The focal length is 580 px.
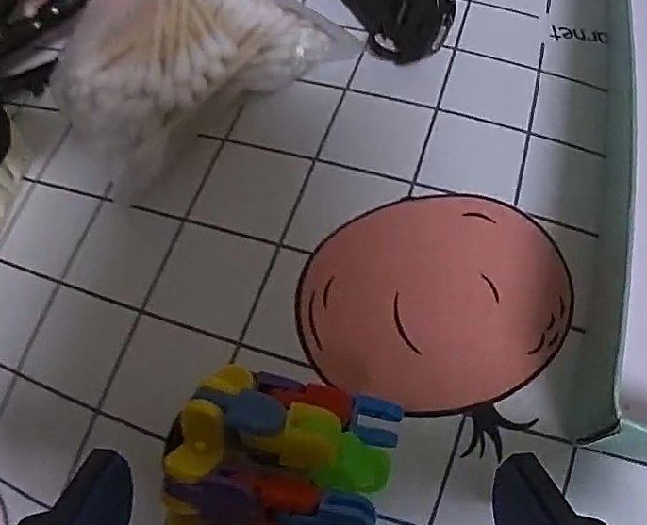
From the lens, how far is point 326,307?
5.81 inches

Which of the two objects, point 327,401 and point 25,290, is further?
point 25,290

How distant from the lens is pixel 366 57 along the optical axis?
18.8 centimetres

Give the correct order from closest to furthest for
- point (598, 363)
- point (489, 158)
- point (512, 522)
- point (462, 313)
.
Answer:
point (512, 522) → point (598, 363) → point (462, 313) → point (489, 158)

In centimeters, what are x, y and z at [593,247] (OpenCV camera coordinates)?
(7.5, -0.5, 14.8)

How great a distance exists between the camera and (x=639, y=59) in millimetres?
176

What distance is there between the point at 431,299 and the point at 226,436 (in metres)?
0.068

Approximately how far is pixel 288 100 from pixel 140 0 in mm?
59

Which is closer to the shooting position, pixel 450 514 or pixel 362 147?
pixel 450 514

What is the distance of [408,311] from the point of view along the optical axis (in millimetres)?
145

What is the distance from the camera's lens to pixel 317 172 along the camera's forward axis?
0.551 ft

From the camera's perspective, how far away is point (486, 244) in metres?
0.151

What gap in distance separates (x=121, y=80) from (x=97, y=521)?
0.116 m

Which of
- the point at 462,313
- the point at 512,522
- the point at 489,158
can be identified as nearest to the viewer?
the point at 512,522

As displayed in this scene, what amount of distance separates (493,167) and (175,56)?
0.098m

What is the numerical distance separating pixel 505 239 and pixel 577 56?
0.085m

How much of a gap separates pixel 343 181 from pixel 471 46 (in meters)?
0.073

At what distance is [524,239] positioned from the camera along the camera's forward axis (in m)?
0.151

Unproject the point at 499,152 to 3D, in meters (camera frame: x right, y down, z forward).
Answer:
(0.053, -0.033, 0.166)

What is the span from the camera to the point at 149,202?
0.167 meters

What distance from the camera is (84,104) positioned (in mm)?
151

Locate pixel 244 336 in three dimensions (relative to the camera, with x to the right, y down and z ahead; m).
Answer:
(-0.020, 0.019, 0.146)
